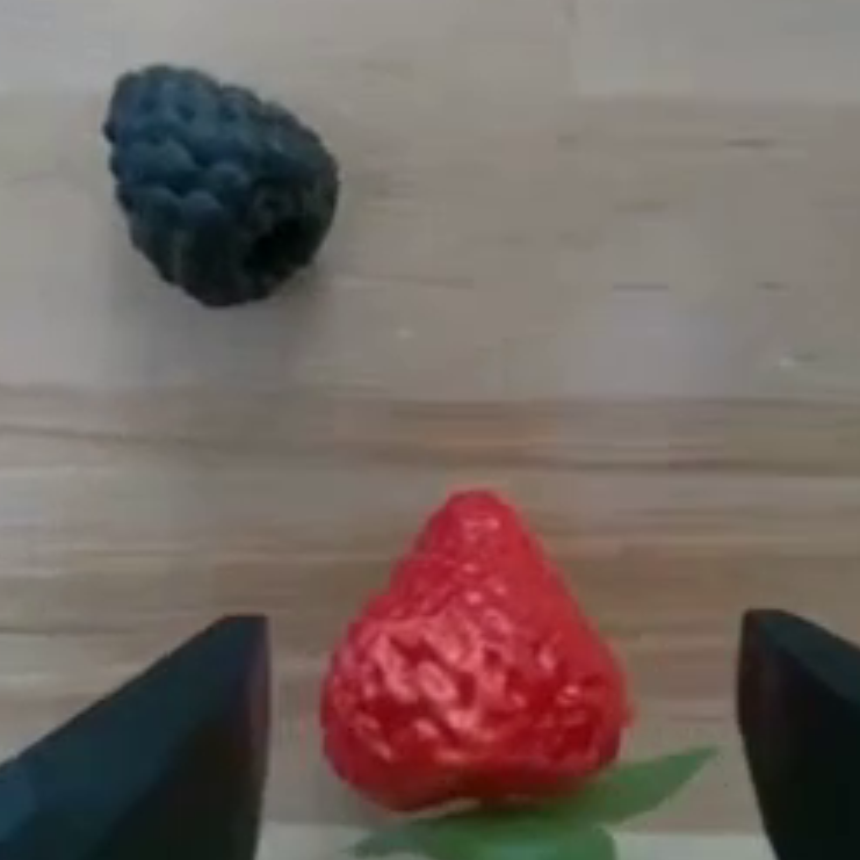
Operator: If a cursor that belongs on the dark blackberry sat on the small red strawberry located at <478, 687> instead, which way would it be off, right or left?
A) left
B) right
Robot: B) right
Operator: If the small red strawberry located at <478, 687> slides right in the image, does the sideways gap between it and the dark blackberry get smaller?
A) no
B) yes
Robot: A) no
